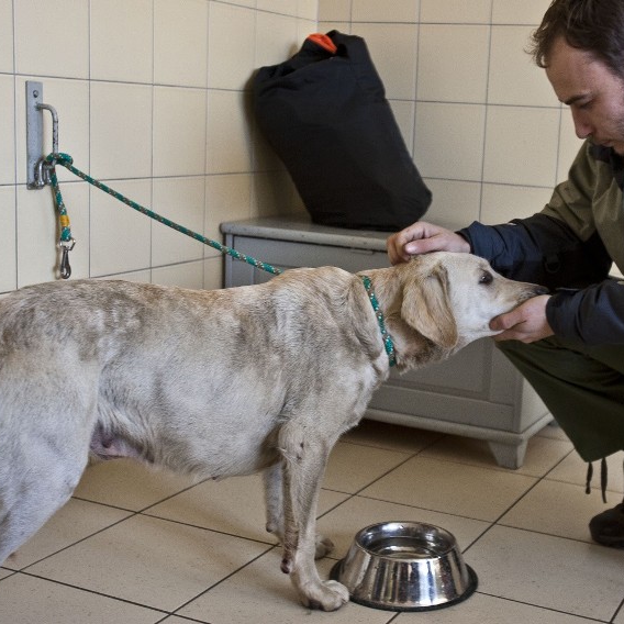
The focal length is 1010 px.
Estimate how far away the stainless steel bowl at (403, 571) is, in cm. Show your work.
Edges: (329, 576), (477, 577)
Physical span: about 32.4 cm
Span in the image = sqrt((477 - 329)^2 + (577 - 576)^2) = 148 px
Distance from the camera = focal length * physical span / span in the image = 1010 * 32.4 / 148 = 221.1 cm
